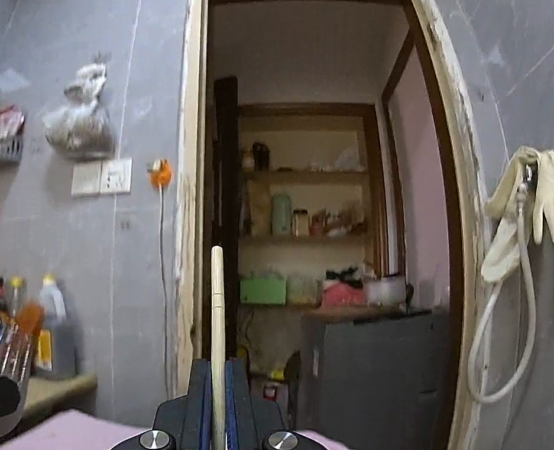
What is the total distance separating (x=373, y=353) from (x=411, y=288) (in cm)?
68.7

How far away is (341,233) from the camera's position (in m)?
2.126

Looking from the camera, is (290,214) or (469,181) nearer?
(469,181)

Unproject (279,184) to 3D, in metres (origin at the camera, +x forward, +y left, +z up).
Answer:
(2.246, -0.018, 0.248)

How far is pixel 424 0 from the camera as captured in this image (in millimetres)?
931

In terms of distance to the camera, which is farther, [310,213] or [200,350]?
[310,213]

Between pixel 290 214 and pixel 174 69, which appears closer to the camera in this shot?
pixel 174 69

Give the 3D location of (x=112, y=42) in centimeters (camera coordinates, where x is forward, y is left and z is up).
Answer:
(92.7, 46.4, 57.6)

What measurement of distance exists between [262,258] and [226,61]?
1.191 m

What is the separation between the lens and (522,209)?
25.39 inches

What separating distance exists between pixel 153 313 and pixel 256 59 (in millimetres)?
1688

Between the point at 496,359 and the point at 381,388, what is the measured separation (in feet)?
1.495

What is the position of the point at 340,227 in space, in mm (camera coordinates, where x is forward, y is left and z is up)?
(2147, -377, -9)

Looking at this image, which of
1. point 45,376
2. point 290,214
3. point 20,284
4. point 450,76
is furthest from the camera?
point 290,214

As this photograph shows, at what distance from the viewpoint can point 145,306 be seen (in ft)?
2.596

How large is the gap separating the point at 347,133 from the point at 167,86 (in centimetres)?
159.9

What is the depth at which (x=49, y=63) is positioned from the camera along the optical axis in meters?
0.927

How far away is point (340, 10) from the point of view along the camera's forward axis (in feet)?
5.157

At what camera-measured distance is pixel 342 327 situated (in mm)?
1117

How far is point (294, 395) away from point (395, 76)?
1.709m

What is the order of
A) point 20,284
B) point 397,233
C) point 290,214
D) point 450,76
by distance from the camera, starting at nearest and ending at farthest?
point 20,284 < point 450,76 < point 397,233 < point 290,214

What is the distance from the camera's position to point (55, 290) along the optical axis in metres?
0.735

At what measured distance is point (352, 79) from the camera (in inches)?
84.94
